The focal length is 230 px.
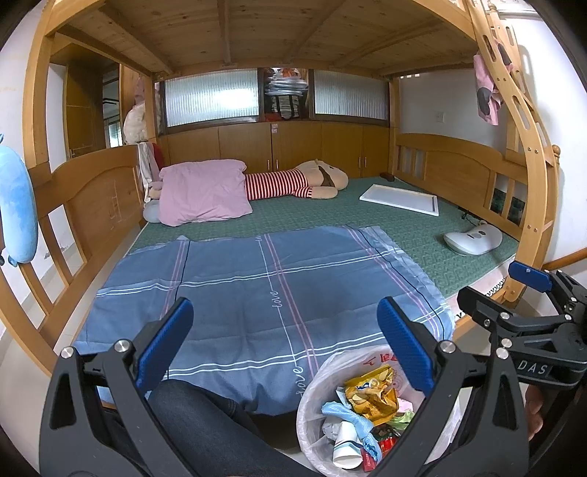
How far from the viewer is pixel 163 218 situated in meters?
1.026

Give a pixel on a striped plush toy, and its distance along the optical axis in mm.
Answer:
(294,184), 1355 mm

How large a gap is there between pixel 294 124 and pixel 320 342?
1515mm

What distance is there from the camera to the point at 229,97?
141.0cm

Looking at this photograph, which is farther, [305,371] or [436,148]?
[436,148]

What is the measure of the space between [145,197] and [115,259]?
0.522 m

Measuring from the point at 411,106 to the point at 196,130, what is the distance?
1703mm

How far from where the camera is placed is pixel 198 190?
1.107 meters

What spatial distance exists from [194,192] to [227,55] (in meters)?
0.847

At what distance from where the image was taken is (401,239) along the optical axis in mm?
852

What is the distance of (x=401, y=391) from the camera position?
0.342m

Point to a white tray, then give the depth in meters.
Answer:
(400, 200), 1.265 meters

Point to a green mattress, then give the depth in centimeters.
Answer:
(404, 228), 94.5 centimeters

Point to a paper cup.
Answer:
(345, 451)

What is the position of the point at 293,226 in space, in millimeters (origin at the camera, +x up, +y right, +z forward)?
(44, 40, 998)

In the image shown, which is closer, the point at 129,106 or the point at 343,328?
the point at 343,328

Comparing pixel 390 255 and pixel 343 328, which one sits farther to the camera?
pixel 390 255

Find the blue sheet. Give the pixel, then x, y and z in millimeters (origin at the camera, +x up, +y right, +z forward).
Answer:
[257,294], at (-160, -75, 608)

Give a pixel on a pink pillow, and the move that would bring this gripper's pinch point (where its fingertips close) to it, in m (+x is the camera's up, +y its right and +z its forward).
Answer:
(202, 191), offset (0.269, -0.428, 0.979)

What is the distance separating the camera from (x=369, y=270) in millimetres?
678

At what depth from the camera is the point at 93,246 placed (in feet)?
2.022

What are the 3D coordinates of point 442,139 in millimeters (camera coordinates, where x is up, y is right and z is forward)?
(660, 1077, 1154)

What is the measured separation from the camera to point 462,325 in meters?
0.465
